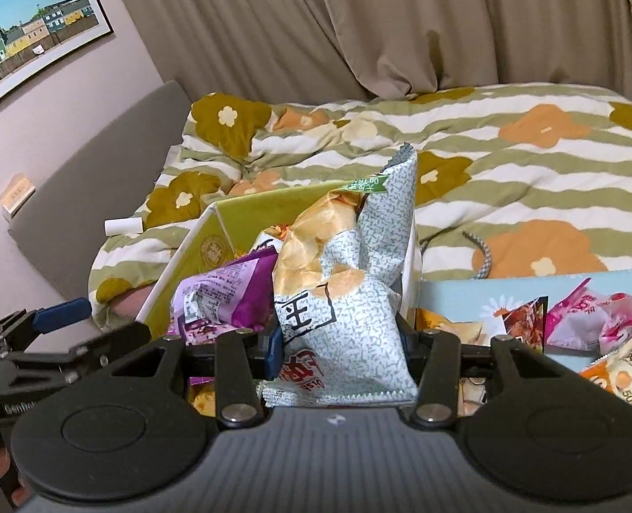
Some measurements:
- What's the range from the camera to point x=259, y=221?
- 39.7 centimetres.
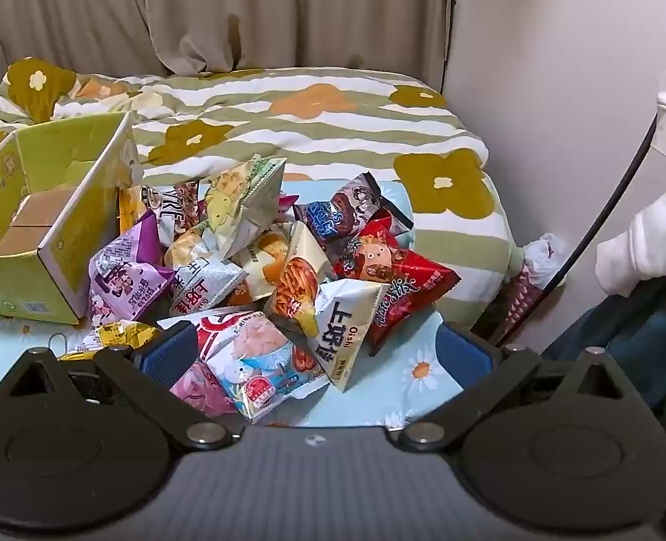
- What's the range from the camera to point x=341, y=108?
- 107.9 centimetres.
